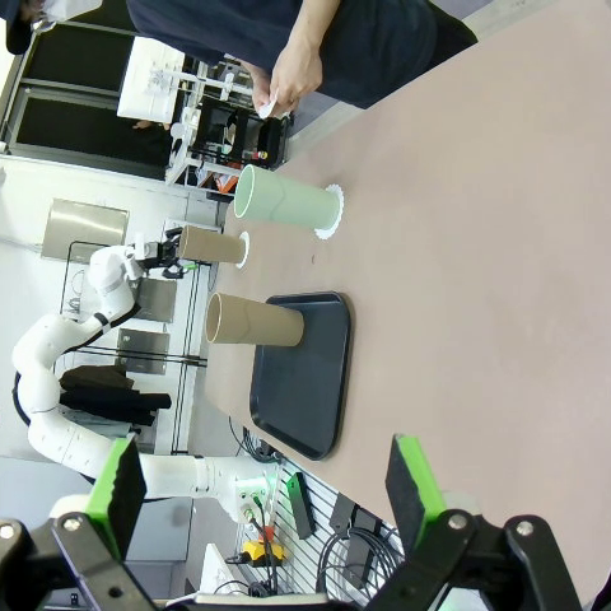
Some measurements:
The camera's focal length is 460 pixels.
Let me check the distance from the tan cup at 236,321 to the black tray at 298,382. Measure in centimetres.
Approx. 15.9 cm
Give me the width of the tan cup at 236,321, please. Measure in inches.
Approx. 2.8 in
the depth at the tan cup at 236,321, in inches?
Approx. 29.2 in
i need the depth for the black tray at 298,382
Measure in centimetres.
Approx. 78.9 cm
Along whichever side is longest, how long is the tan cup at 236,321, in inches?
Approx. 6.6 in
